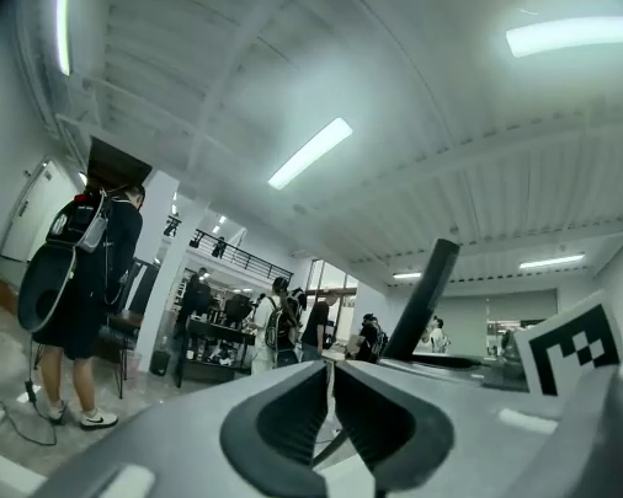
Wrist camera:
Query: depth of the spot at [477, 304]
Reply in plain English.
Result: The spot at [477, 304] has a depth from the camera of 3474 millimetres.
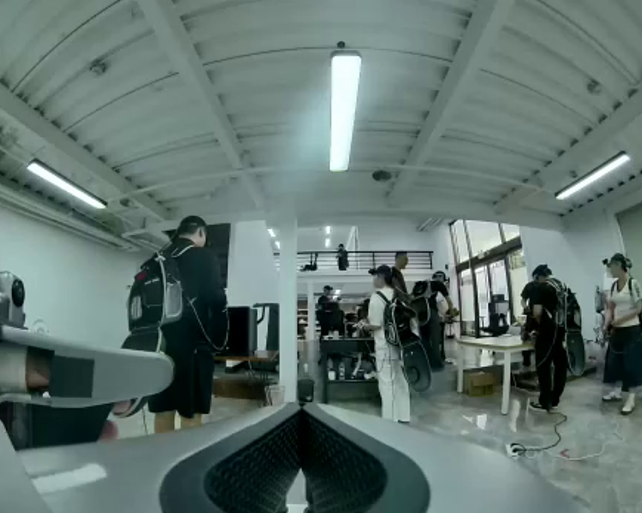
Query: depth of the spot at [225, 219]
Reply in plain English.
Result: The spot at [225, 219] has a depth from the camera of 3351 millimetres.
